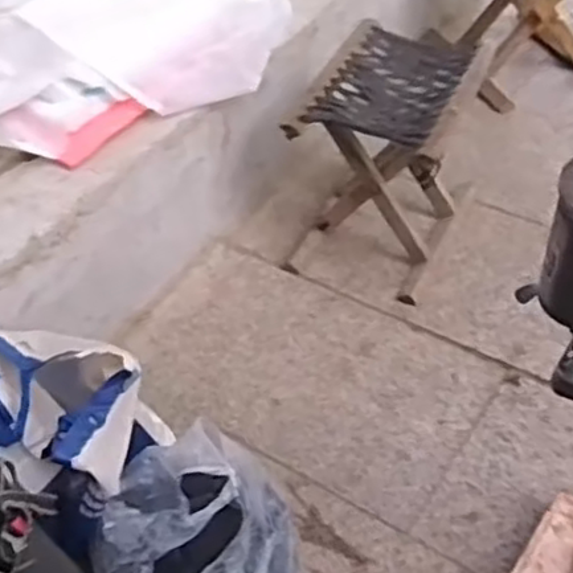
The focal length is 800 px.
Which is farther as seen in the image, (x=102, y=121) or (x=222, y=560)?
(x=102, y=121)

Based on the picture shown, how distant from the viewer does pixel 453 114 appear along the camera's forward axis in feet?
3.590

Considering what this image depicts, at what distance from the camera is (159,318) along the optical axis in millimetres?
1285

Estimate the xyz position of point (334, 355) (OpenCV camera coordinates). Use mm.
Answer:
(71, 105, 1188)

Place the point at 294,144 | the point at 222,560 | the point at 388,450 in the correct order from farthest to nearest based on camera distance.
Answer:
the point at 294,144 → the point at 388,450 → the point at 222,560

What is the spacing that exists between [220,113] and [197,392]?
43.3cm

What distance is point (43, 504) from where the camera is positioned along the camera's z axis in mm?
894

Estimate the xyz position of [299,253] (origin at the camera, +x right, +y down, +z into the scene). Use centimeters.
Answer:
(2.1, -5.1, 130.8)

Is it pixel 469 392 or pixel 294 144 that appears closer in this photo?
pixel 469 392

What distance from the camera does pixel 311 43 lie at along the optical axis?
1.422 m

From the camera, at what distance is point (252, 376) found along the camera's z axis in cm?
117.9

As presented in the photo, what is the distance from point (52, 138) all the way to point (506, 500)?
30.97 inches

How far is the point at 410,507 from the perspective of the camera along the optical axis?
1.010 meters

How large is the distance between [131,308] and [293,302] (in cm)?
25.9

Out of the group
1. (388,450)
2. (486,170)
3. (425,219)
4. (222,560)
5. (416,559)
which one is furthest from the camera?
(486,170)

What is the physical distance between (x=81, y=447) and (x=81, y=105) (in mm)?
522

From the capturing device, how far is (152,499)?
0.917m

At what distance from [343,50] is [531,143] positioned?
551mm

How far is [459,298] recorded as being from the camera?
126.1cm

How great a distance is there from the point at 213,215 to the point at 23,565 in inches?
29.02

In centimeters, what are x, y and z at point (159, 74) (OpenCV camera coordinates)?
(-18.1, -29.8, 116.9)

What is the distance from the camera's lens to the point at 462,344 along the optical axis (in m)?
1.179

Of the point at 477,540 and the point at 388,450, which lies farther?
the point at 388,450
